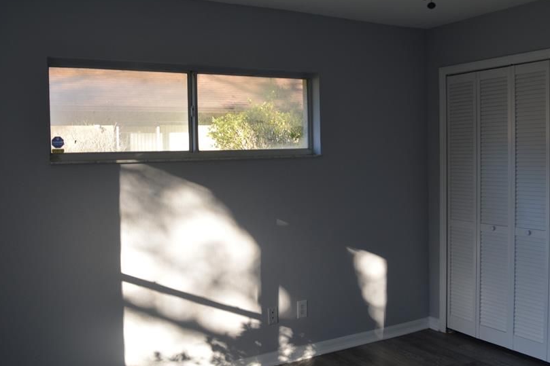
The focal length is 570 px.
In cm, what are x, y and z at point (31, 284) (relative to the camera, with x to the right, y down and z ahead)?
(-130, 55, 310)

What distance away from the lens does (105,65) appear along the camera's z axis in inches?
131

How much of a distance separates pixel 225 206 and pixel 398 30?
6.42ft

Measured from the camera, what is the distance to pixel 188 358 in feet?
11.6

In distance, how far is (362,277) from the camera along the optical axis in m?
4.22

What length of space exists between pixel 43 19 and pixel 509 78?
2.93m

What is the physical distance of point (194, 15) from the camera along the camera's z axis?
3.50 metres

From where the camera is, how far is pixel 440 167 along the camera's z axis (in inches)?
173

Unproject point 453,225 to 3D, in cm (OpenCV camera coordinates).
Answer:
(136, 33, 433)

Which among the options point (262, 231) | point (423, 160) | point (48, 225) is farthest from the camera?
point (423, 160)

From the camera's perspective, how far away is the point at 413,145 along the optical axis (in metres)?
4.46

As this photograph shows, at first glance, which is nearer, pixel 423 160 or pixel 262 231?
pixel 262 231

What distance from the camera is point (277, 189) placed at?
3.83m

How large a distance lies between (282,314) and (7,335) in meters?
1.68

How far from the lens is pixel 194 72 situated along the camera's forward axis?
11.8 feet

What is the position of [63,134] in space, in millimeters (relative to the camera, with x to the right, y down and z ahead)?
(-1186, -275, 3246)

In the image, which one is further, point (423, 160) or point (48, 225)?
point (423, 160)

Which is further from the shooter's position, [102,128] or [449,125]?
[449,125]

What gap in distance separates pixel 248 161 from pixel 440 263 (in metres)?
1.80

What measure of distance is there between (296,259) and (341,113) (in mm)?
1080

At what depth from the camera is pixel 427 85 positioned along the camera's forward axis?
4.50 m

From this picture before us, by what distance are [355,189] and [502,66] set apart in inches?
52.1

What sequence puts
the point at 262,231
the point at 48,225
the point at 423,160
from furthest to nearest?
the point at 423,160
the point at 262,231
the point at 48,225
